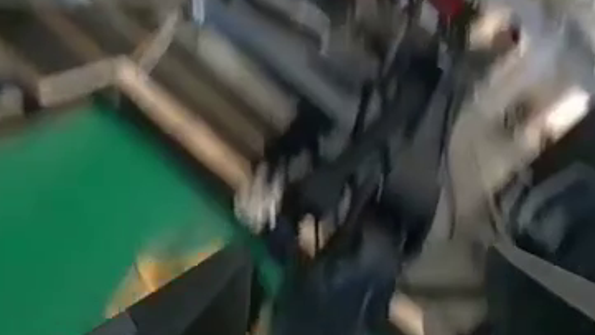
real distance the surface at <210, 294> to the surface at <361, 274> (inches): 14.9
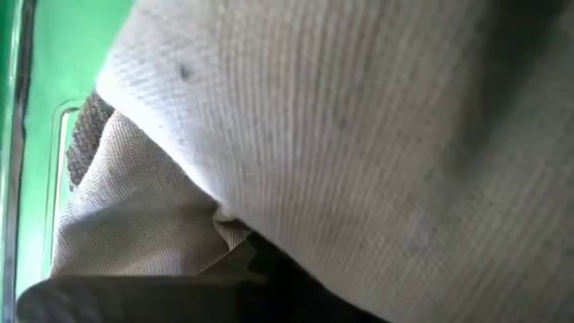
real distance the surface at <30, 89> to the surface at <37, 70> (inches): 0.5
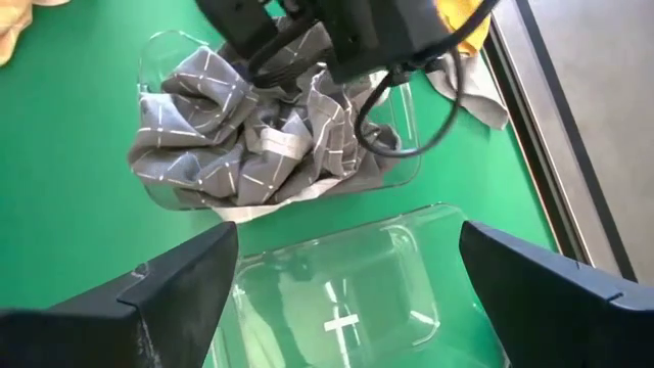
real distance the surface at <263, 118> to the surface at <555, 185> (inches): 16.8
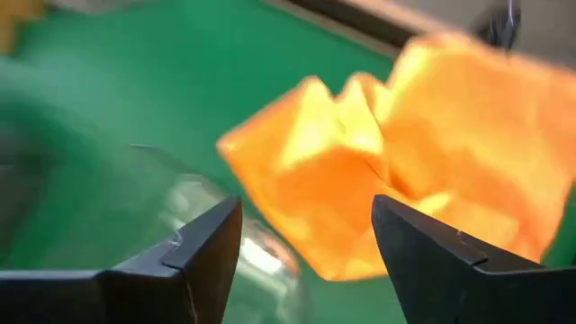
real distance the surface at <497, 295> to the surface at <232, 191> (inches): 10.5
